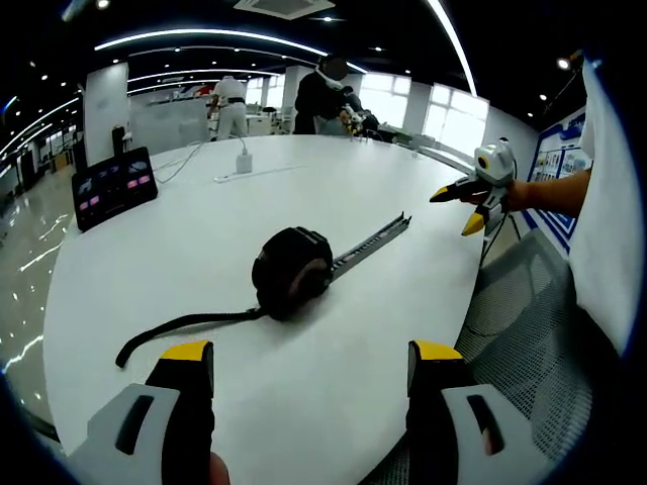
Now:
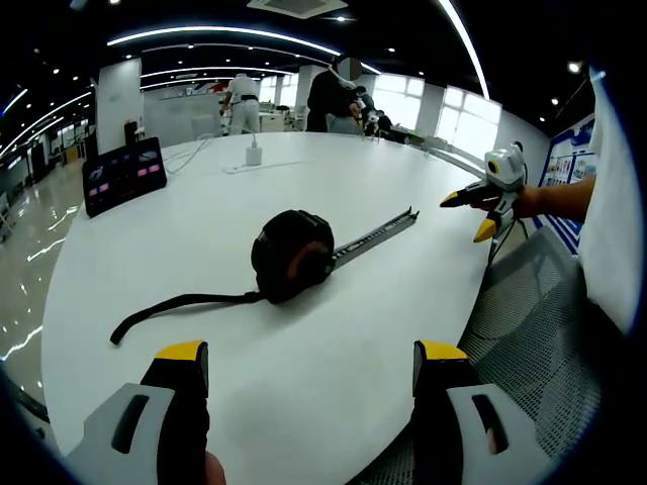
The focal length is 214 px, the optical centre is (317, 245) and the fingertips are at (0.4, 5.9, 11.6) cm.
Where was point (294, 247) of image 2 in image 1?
[296, 267]
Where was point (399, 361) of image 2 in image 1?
[397, 366]
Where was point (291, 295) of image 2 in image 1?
[292, 311]
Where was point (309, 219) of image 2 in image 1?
[309, 237]
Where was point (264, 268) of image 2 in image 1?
[265, 286]
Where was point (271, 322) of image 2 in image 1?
[274, 337]
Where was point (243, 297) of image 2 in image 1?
[245, 314]
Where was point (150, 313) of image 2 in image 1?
[153, 334]
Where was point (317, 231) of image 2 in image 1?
[317, 249]
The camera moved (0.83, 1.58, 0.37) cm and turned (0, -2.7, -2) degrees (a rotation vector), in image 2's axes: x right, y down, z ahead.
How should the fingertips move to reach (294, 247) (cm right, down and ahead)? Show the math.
Match in image 1: (296, 267)
Lens distortion: small
Without the rotation = (296, 267) rotated by (0, 2.7, 2) degrees = (305, 266)
Disparity in y = 266 - 247 = 19 px
Pixels from centre = 266 - 245 = 21 px
Depth = (focal length * move down - pixels from centre * move ahead) / disparity = (214 * 1.58 - 21 * 0.37) / 19 = (338.12 - 7.77) / 19 = 330.35 / 19 = 17.4 cm
Right of the camera = (x - centre x) * depth / focal length = (294 - 317) * 17.4 / 214 = -1.9 cm
Down from the camera = (y - centre y) * depth / focal length = (247 - 245) * 17.4 / 214 = 0.2 cm
From the fingertips = (right, down, depth) - fingertips = (-1.9, 0.2, 17.4) - (0.4, 5.9, 11.6) = (-2.3, -5.7, 5.8) cm
Would the fingertips close on that exact spot? no
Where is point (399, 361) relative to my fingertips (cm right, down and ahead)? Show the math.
Match in image 1: (397, 366)
Lens distortion: too large to triangulate
Depth ≈ 17.7 cm
Right of the camera ≈ 8.1 cm
Down from the camera ≈ 11.3 cm
From the fingertips = (right, down, depth) - fingertips = (8.1, 11.3, 17.7) - (0.4, 5.9, 11.6) = (7.7, 5.4, 6.1) cm
Would the fingertips close on that exact spot? no
